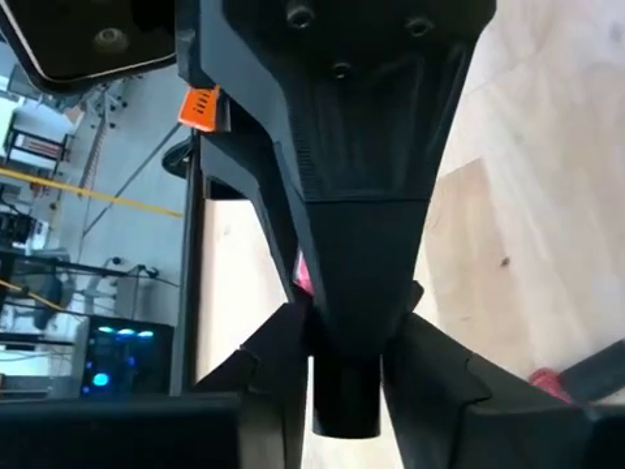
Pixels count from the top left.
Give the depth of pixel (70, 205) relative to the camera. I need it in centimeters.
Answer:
Approximately 543.1 centimeters
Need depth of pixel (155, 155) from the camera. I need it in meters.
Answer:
Approximately 3.455 meters
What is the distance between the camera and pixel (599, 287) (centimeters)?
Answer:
Approximately 19.1 centimeters
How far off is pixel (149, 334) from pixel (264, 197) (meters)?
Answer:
Approximately 2.535 meters
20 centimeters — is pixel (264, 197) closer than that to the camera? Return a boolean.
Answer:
True
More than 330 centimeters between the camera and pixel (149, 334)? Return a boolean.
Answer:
False
